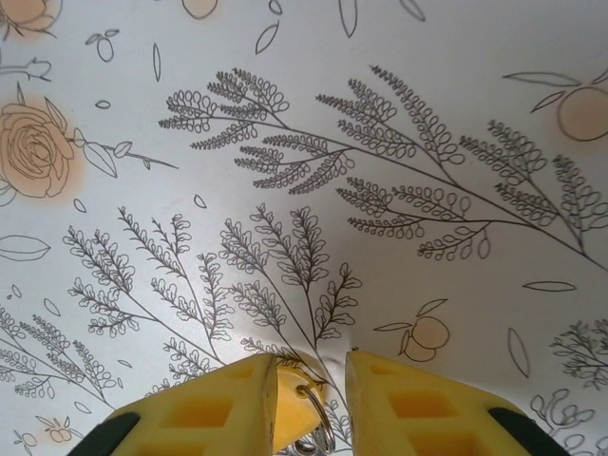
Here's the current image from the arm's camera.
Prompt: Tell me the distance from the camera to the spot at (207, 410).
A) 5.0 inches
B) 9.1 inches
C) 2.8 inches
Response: C)

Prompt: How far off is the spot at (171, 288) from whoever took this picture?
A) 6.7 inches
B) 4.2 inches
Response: B)

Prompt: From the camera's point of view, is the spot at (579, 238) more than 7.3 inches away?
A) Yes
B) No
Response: B)

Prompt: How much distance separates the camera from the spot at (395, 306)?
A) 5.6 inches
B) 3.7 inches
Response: B)

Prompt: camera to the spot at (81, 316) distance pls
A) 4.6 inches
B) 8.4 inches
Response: A)

